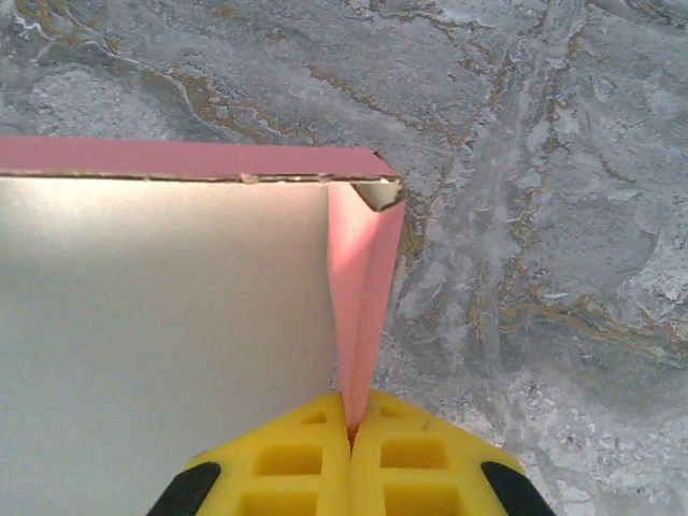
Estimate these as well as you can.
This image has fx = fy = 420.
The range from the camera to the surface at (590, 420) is 15.8 cm.
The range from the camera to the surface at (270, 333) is 13.4 cm.
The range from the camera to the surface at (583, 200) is 18.0 cm.
